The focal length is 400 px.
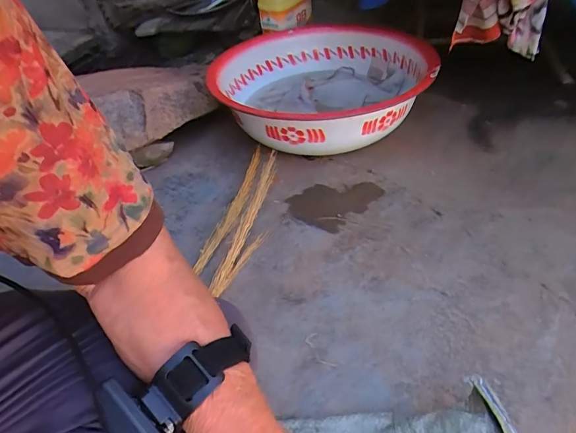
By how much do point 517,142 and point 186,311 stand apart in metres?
0.661

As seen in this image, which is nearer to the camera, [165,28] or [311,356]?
[311,356]

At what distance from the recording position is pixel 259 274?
0.511m

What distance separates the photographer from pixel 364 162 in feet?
2.174

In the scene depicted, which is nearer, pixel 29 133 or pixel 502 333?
pixel 29 133

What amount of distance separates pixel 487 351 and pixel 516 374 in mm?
32

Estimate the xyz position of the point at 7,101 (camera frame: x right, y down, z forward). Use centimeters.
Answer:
(-13.5, -5.5, 19.1)

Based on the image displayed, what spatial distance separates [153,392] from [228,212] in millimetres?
346

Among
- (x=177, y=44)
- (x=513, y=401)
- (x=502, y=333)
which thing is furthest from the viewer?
(x=177, y=44)

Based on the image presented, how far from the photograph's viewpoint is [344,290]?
483mm

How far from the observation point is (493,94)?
2.466ft

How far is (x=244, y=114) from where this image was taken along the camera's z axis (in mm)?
624

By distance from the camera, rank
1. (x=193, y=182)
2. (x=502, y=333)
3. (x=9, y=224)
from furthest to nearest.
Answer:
1. (x=193, y=182)
2. (x=502, y=333)
3. (x=9, y=224)

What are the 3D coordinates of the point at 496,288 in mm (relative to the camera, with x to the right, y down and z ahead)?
(243, 84, 463)

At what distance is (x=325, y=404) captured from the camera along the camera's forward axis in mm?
386

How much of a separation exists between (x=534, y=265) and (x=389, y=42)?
49.9cm

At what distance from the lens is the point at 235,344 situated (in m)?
0.290

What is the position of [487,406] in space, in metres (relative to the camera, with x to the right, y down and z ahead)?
(0.167, 0.158, 0.331)

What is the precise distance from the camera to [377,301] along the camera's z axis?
470 mm

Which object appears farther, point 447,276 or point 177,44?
point 177,44

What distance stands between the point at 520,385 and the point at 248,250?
339 millimetres

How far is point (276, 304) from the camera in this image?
0.476 m

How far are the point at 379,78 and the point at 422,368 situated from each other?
0.577 metres
